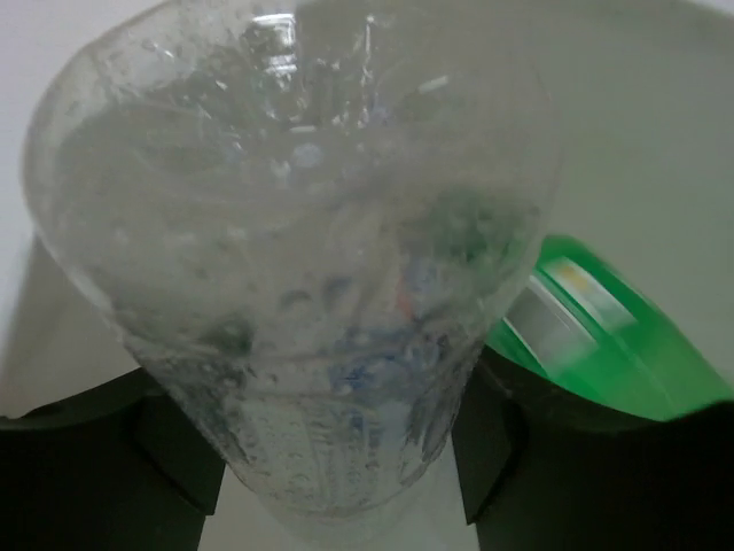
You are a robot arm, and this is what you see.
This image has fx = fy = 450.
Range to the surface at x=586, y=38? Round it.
Maybe 0.37m.
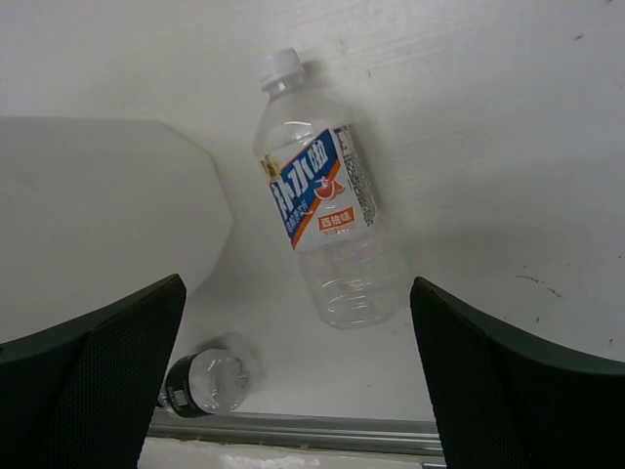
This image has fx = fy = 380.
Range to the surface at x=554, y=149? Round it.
Maybe 0.25m.
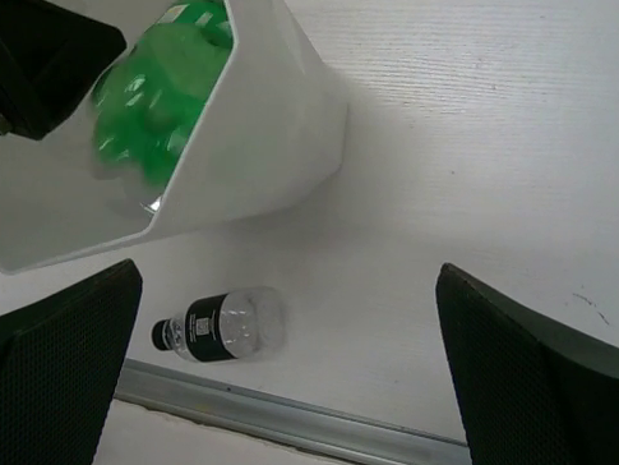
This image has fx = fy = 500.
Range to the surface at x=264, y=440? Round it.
Maybe 0.52m.
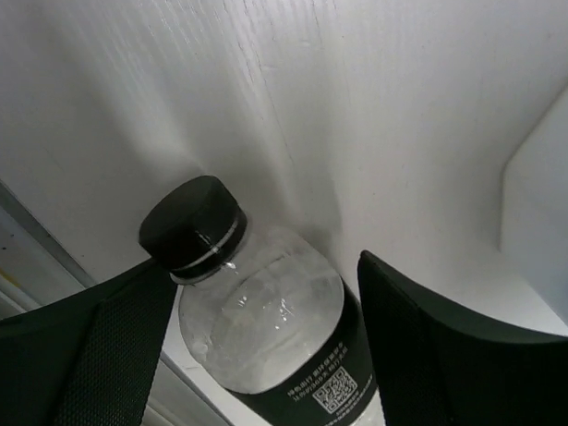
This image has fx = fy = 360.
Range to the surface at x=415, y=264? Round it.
Maybe 0.19m.
